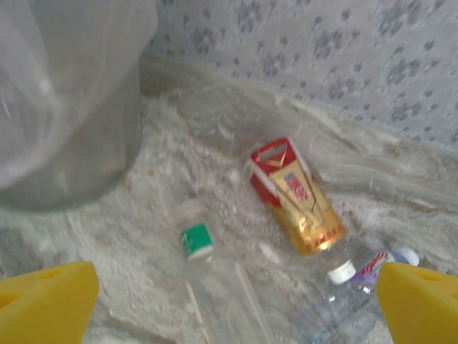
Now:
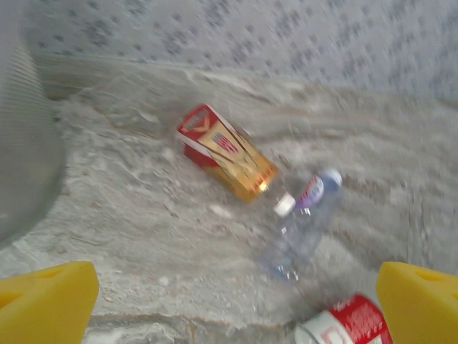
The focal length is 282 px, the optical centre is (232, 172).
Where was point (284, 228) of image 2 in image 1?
[333, 297]
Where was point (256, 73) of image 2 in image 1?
[349, 114]
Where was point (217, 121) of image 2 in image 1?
[295, 160]
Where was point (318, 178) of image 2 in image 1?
[389, 253]
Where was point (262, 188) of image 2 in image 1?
[322, 247]
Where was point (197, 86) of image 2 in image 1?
[283, 113]
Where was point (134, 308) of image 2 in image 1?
[153, 325]
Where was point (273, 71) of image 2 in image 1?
[369, 116]
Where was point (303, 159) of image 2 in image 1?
[376, 223]
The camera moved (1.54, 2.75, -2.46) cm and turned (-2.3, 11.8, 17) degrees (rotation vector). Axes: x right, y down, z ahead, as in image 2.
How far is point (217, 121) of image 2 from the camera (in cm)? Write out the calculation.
Same point in image 1: (295, 160)
Lens distortion: small
Without the rotation = (295, 160) rotated by (2.3, -11.8, -17) degrees = (229, 140)
Parallax in y = 140 - 121 = 19 px
Pixels from centre = 140 - 172 = -32 px
Depth = (focal length * move down - pixels from centre * move ahead) / parallax = (282 * 2.75 - (-32) * (-2.46)) / 19 = (775.5 - 78.72) / 19 = 696.78 / 19 = 36.7 cm
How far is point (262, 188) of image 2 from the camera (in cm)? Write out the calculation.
Same point in image 1: (322, 247)
Lens distortion: small
Without the rotation = (322, 247) rotated by (2.3, -11.8, -17) degrees = (277, 212)
Parallax in y = 212 - 188 = 24 px
Pixels from centre = 212 - 172 = 40 px
Depth = (focal length * move down - pixels from centre * move ahead) / parallax = (282 * 2.75 - 40 * (-2.46)) / 24 = (775.5 - (-98.4)) / 24 = 873.9 / 24 = 36.4 cm
